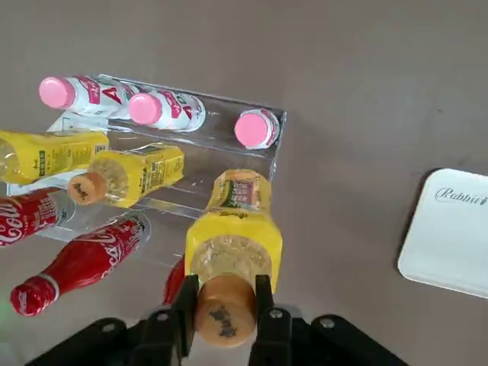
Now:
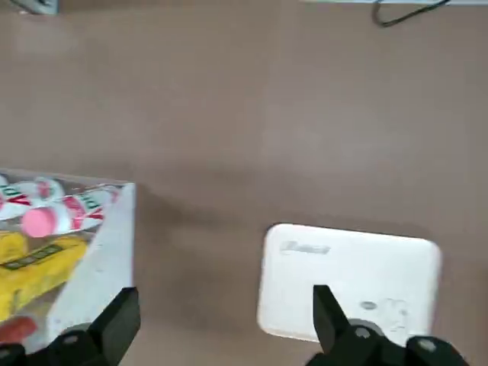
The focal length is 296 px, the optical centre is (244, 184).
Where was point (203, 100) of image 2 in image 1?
[384, 23]
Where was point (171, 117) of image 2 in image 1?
[342, 40]
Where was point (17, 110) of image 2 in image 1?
[163, 17]
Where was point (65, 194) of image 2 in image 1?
[206, 116]
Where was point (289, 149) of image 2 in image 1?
[471, 88]
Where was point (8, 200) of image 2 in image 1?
[183, 109]
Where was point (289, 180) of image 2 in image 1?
[463, 122]
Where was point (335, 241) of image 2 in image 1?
out of view
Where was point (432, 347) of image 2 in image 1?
on the gripper
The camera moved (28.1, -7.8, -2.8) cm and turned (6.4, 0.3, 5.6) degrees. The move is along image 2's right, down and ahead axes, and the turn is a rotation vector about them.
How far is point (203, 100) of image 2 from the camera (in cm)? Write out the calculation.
Same point in image 1: (384, 23)
Lens distortion: small
Corrected for the turn = (384, 23) rotated by (-6.4, -0.3, -5.6) degrees = (361, 52)
Parallax in x = 361 - 203 = 158 px
Pixels from centre = 361 - 244 = 117 px
Depth = (focal length * move right - pixels from centre * move ahead) / parallax = (296 * 28.1 - 117 * (-2.8)) / 158 = (8317.6 - (-327.6)) / 158 = 8645.2 / 158 = 54.7 cm
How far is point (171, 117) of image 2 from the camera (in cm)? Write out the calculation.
Same point in image 1: (342, 40)
Lens distortion: small
Corrected for the turn = (342, 40) rotated by (-6.4, -0.3, -5.6) degrees = (323, 71)
Parallax in x = 323 - 171 = 152 px
Pixels from centre = 323 - 244 = 79 px
Depth = (focal length * move right - pixels from centre * move ahead) / parallax = (296 * 28.1 - 79 * (-2.8)) / 152 = (8317.6 - (-221.2)) / 152 = 8538.8 / 152 = 56.2 cm
